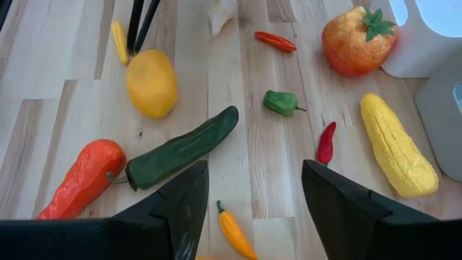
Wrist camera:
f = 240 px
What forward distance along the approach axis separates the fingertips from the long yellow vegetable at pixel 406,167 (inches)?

4.2

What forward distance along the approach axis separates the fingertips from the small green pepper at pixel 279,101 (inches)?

6.5

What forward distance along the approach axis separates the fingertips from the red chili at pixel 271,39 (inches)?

9.5

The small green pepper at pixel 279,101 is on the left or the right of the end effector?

right

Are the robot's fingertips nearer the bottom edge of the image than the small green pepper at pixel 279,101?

yes

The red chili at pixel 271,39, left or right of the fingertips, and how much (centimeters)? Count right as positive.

+3.9

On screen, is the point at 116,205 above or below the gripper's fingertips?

below

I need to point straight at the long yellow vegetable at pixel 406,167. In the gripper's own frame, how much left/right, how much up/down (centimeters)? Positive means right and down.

+15.9, +5.7

